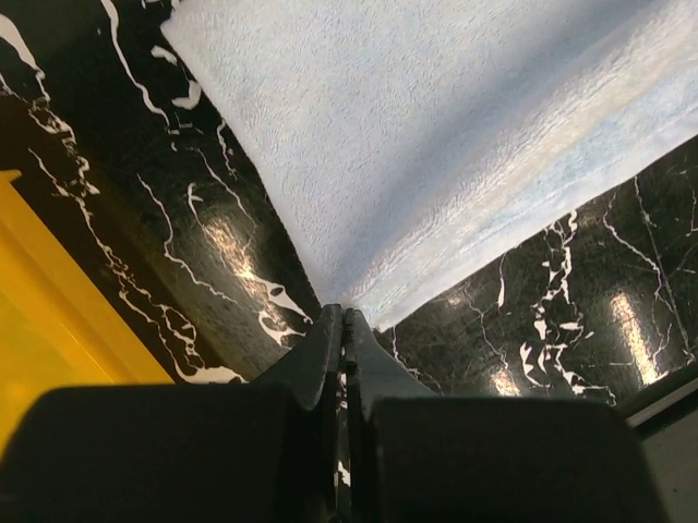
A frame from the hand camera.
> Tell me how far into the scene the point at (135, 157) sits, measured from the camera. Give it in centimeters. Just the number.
20.6
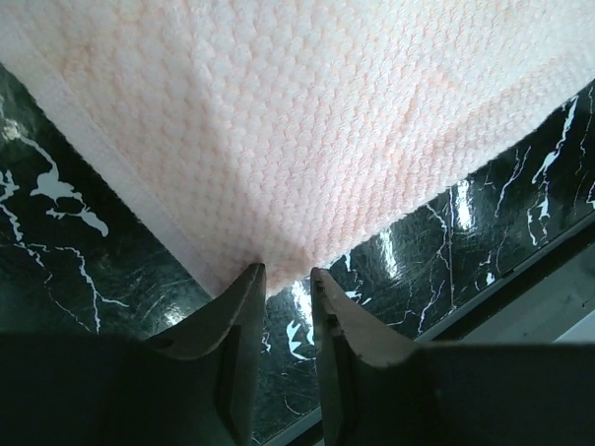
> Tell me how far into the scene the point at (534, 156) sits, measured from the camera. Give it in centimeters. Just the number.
21.6
